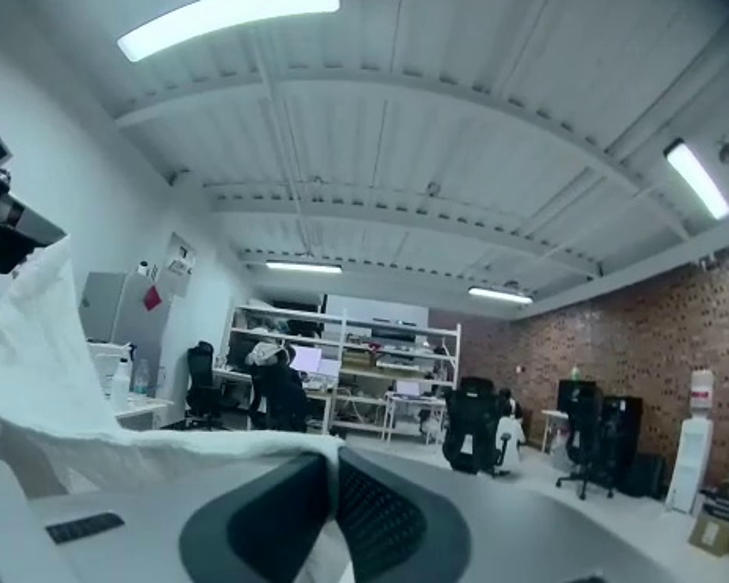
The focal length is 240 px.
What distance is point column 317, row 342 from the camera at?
3.62 m

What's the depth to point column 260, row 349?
2.01 m

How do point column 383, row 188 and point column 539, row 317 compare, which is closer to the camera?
Point column 383, row 188

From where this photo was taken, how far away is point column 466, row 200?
2.40 m

